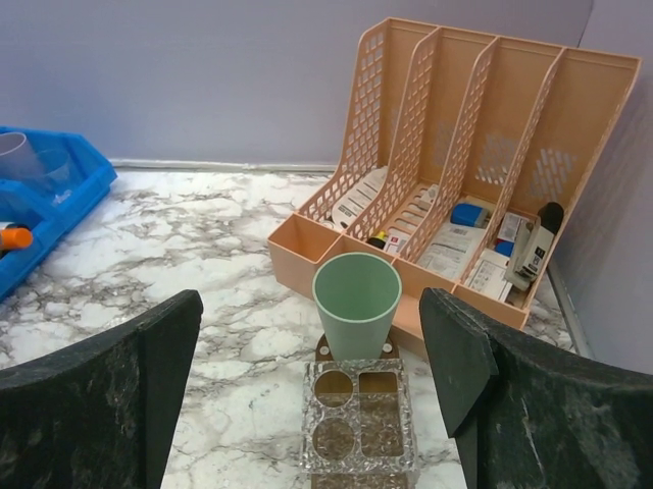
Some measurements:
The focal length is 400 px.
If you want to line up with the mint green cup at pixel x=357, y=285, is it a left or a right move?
right
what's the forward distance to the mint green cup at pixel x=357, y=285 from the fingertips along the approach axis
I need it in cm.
17.1 centimeters
